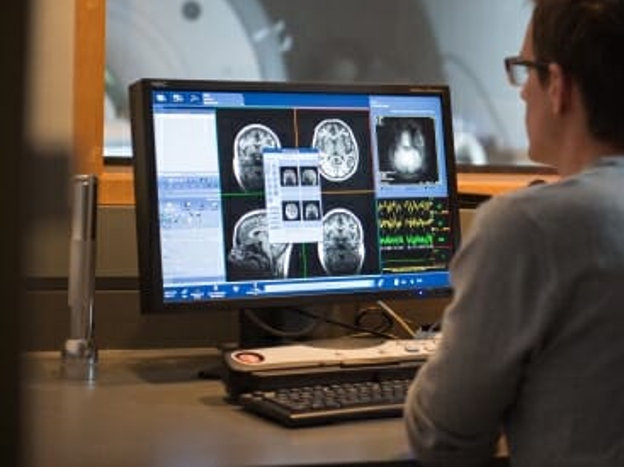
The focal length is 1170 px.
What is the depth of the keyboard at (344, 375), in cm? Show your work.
Edges: (225, 370), (435, 349)
True span ≈ 31.5 cm
Apparent span = √((435 − 225)² + (370 − 349)²) = 211 px
Depth = focal length × true span / apparent span = 1170 × 31.5 / 211 = 174.7 cm
